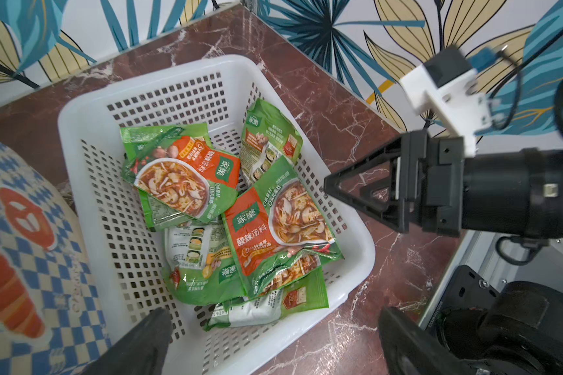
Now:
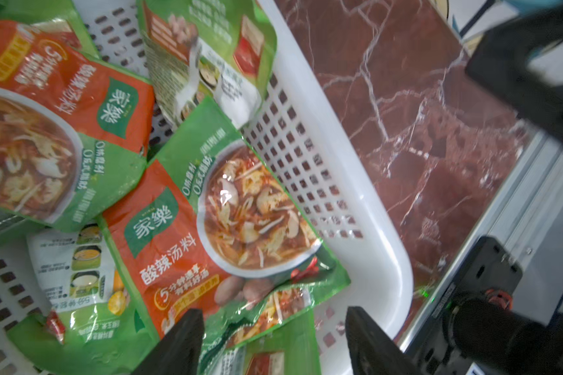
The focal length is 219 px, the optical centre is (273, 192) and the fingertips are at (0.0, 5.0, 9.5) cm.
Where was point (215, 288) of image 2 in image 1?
[273, 249]
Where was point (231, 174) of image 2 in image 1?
[289, 196]
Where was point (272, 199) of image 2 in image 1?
[311, 214]
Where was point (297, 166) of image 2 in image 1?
[316, 199]
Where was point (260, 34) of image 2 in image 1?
[296, 140]
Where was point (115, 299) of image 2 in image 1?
[206, 269]
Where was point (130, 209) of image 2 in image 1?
[235, 211]
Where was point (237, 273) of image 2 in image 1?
[285, 244]
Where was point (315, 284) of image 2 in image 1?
[324, 255]
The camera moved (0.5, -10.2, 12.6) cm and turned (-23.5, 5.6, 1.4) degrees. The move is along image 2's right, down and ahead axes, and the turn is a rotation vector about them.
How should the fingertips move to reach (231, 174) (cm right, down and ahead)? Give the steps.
Match in image 1: (289, 196)
Lens distortion: small
Without the rotation = (289, 196) rotated by (23.5, -5.6, -1.4) degrees = (267, 101)
Shift in y = 101 − 174 = -73 px
Pixels from centre = 101 − 192 = -91 px
Depth = (focal length × move down − pixels from centre × move ahead) ÷ shift = (219 × (-10.2) − (-91) × 12.6) ÷ (-73) = (-2233.8 − (-1146.6)) ÷ (-73) = -1087.2 ÷ (-73) = 14.9 cm
Right of the camera = (x − centre x) × depth ÷ focal length = (231 − 273) × 14.9 ÷ 219 = -2.9 cm
Down from the camera = (y − centre y) × depth ÷ focal length = (174 − 192) × 14.9 ÷ 219 = -1.2 cm
Offset = (right, down, depth) − fingertips = (-2.9, -1.2, 14.9) − (0.0, 5.0, 9.5) = (-2.9, -6.2, 5.4) cm
Between the fingers? no
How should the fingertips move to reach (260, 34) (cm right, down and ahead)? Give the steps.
Match in image 1: (296, 140)
Lens distortion: small, but non-square pixels can throw off triangulation
Depth ≈ 11.4 cm
Right of the camera ≈ -0.7 cm
Down from the camera ≈ -7.7 cm
Offset = (right, down, depth) − fingertips = (-0.7, -7.7, 11.4) − (0.0, 5.0, 9.5) = (-0.7, -12.7, 1.9) cm
Between the fingers? no
